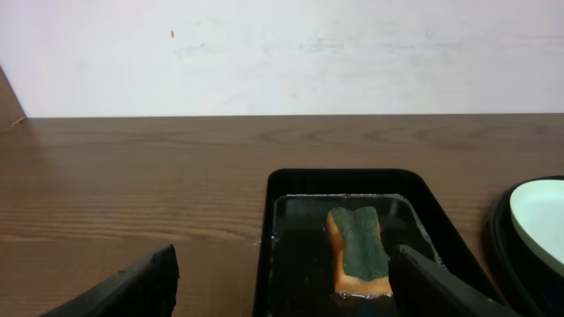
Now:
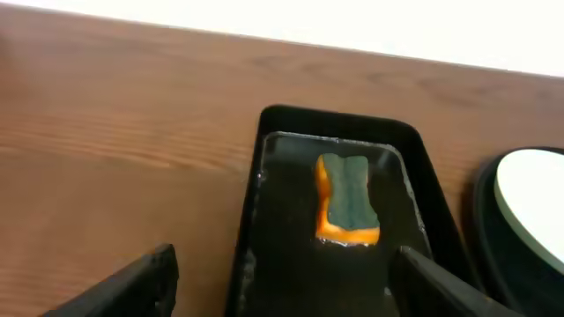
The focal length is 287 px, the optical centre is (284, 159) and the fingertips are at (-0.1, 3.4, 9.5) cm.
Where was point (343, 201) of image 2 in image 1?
[357, 251]
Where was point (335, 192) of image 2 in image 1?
[348, 243]
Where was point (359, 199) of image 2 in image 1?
[374, 247]
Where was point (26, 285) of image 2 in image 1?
out of view
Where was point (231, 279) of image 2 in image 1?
out of view
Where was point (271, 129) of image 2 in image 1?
[280, 194]
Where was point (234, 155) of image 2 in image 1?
[247, 221]
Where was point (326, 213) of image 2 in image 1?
[342, 265]
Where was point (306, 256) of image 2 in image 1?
[329, 312]
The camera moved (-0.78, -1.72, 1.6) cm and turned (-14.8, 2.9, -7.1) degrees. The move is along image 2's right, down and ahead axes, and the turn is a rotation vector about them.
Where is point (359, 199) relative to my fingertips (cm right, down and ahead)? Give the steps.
Same point in image 1: (374, 247)
Lens distortion: small
With the camera's turn undone = (374, 247) rotated by (14.8, -2.9, 7.1) degrees = (348, 179)
Parallax in y = 179 - 199 = -20 px
Pixels from centre = 179 - 159 = 20 px
Depth = (focal length · move down - pixels from centre · move ahead) / parallax = (287 · (-1.72) - 20 · 1.6) / (-20) = (-493.64 - 32) / (-20) = -525.64 / (-20) = 26.3 cm
Right of the camera = (x - centre x) · depth / focal length = (359 - 284) · 26.3 / 287 = 6.9 cm
Down from the camera = (y - centre y) · depth / focal length = (199 - 159) · 26.3 / 287 = 3.7 cm
Offset = (right, down, depth) - fingertips = (6.9, 3.7, 26.3) - (-0.1, 3.4, 9.5) = (7.0, 0.3, 16.8) cm
Between the fingers? no
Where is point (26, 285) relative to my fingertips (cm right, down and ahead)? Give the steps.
Same point in image 1: out of view, so can't triangulate
Depth by eye ≈ 21.2 cm
Right of the camera ≈ -19.3 cm
Down from the camera ≈ 9.5 cm
Offset = (right, down, depth) - fingertips = (-19.3, 9.5, 21.2) - (-0.1, 3.4, 9.5) = (-19.2, 6.1, 11.7) cm
Between the fingers? no
